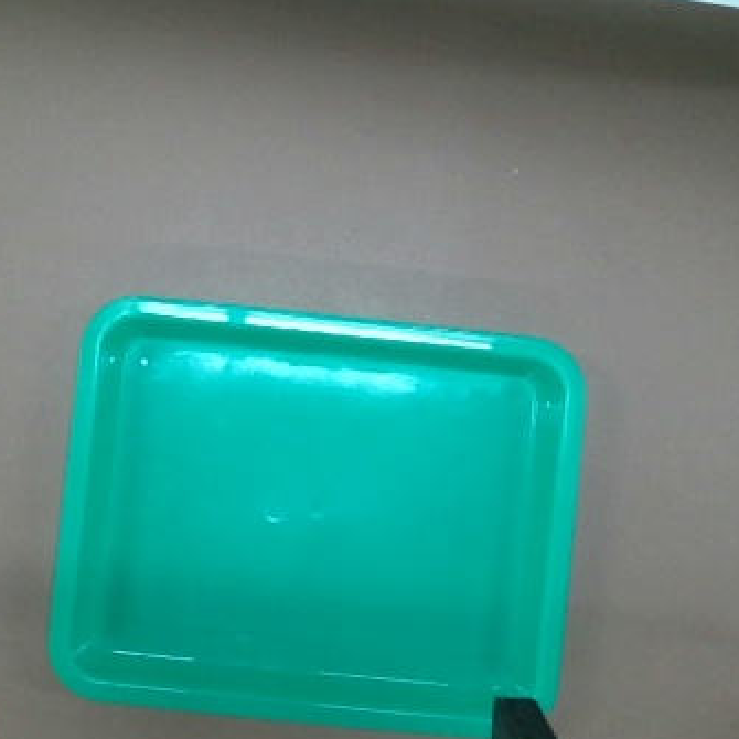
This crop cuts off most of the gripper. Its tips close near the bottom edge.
- the green tray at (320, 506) L/R of the fingertips: right
- the green tray forward offset from the jaw tips along the gripper's pointing direction (m): 0.418
